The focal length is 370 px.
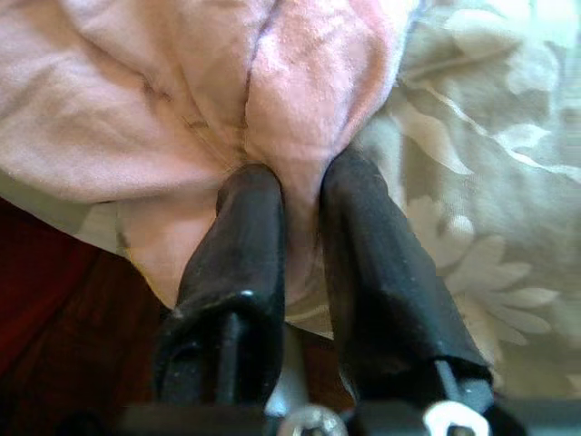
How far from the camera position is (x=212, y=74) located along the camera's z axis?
0.286ft

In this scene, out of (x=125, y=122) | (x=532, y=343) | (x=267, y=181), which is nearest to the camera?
(x=267, y=181)

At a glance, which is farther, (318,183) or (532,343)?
(532,343)

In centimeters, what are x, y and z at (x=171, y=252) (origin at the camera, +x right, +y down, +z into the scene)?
(-3.3, 1.1, 10.1)

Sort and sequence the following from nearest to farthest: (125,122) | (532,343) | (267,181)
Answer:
(267,181) < (125,122) < (532,343)

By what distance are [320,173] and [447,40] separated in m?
0.05

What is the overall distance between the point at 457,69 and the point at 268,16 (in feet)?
0.17

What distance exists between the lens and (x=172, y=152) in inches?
3.93

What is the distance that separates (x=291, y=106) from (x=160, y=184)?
0.04 m

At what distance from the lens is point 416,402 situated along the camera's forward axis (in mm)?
65

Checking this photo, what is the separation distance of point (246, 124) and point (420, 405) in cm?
7.1

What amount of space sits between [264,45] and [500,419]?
0.08 metres

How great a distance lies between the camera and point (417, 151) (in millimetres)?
99

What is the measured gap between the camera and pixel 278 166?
0.08m

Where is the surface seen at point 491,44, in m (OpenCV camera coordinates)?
(0.056, -0.047, 0.099)

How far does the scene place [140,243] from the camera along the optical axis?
0.346 ft

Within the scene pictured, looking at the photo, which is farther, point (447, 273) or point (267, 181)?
point (447, 273)

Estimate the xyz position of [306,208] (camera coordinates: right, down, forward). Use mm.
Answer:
(4, -1, 87)

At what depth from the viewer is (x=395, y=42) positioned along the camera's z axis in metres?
0.09

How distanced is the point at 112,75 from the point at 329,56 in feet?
0.20

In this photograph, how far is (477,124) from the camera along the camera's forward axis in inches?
3.96

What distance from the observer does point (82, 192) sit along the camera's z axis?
0.332 feet

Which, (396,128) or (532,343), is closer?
(396,128)
